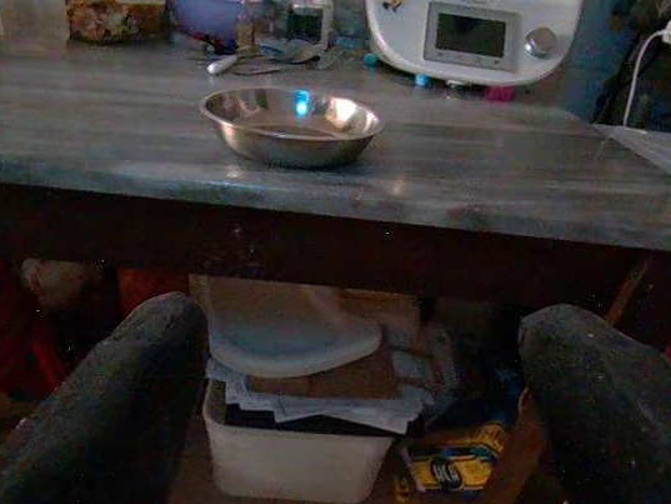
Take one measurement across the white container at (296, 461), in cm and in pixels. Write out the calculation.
True span ≈ 30.3 cm
Endpoints: (207, 433), (373, 486)
Apparent span = √((373 - 207)² + (486 - 433)²) = 174 px
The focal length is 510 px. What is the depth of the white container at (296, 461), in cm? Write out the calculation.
Distance from the camera = focal length · true span / apparent span = 510 · 30.3 / 174 = 88.8 cm
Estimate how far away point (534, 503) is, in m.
0.555
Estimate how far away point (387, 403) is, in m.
0.785
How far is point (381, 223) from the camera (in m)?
0.370
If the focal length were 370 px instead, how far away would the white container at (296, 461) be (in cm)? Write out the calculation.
Distance from the camera = focal length · true span / apparent span = 370 · 30.3 / 174 = 64.4 cm
